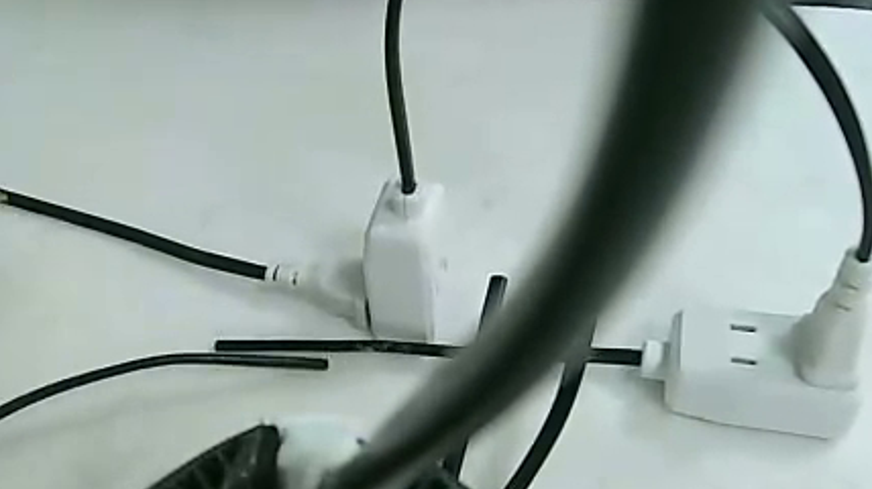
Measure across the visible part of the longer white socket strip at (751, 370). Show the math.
Actual size ≈ 3.2 cm
Edge pixels: (744, 425), (760, 314)
Size in pixels = √((760 - 744)² + (425 - 314)²) = 112 px
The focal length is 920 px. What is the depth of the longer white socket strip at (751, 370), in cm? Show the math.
Distance = focal length × actual size / size in pixels = 920 × 3.2 / 112 = 26.3 cm
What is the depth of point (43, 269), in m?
0.339
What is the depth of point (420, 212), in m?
0.256
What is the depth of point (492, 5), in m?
0.407
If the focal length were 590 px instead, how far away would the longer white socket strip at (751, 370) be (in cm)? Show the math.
Distance = focal length × actual size / size in pixels = 590 × 3.2 / 112 = 16.9 cm
